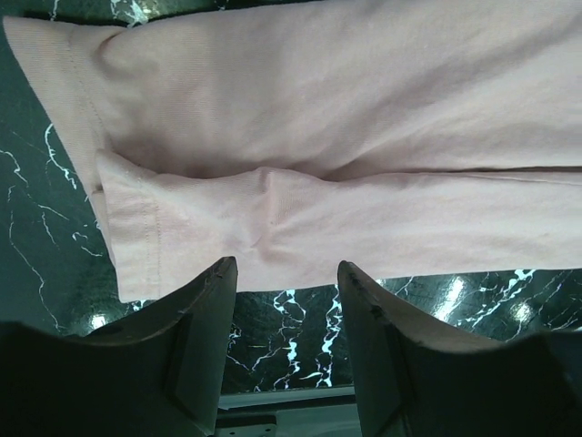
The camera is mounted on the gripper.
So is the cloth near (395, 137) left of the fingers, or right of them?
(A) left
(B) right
B
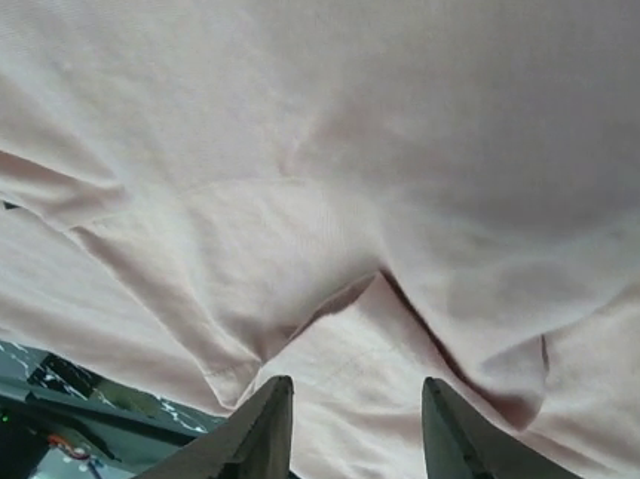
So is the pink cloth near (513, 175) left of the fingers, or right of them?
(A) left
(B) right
B
